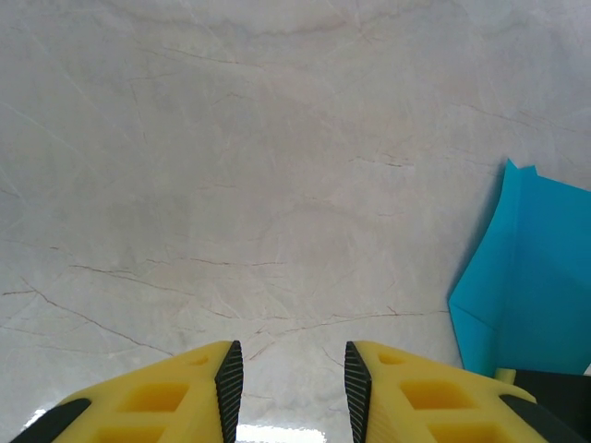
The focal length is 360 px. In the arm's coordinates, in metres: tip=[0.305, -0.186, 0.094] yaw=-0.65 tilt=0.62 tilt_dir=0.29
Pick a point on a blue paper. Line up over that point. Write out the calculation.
Blue paper: pixel (520, 300)
Where the gripper would land: (226, 305)
Gap right in the picture ≈ 0.180 m
Gap up in the picture ≈ -0.011 m
Picture right, in the arm's axes = (cos(yaw), sin(yaw)) = (cos(-0.65), sin(-0.65)) = (0.796, -0.605)
Picture up, in the arm's axes = (-sin(yaw), cos(yaw)) = (0.605, 0.796)
Move = gap right × picture right + gap up × picture up = 0.180 × (0.796, -0.605) + (-0.011) × (0.605, 0.796) = (0.137, -0.118) m
New position = tip + move = (0.305, -0.186) + (0.137, -0.118) = (0.442, -0.304) m
Distance to move = √(0.137² + (-0.118)²) = 0.181 m
Already lined up (within 0.02 m)? 0.181 ≥ 0.02, so no
